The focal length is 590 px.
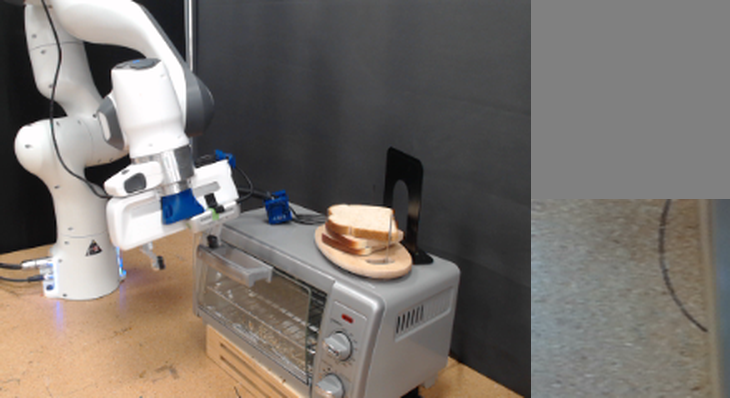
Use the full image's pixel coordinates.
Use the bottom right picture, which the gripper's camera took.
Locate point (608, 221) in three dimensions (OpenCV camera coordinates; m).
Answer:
(-0.011, -0.038, 0.291)

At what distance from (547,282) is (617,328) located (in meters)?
0.043

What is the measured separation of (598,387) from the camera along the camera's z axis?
308mm

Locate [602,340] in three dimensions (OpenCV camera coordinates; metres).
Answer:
(-0.014, 0.021, 0.303)

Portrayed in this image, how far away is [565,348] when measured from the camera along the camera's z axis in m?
0.301

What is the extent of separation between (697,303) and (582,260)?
64 millimetres

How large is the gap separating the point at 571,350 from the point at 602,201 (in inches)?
2.99

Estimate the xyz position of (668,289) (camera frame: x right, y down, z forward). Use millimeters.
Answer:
(19, -4, 304)

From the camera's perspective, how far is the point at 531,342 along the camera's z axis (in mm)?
297

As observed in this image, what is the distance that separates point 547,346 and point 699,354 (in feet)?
0.262

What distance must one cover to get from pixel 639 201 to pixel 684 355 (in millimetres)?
84

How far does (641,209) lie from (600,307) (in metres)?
0.053

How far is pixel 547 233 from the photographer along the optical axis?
0.287 m

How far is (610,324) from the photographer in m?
0.302

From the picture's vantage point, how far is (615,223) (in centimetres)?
29.2

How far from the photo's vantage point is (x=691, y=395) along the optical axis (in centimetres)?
31.8

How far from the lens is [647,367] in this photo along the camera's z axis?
31.1 centimetres

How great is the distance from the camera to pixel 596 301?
0.299 m
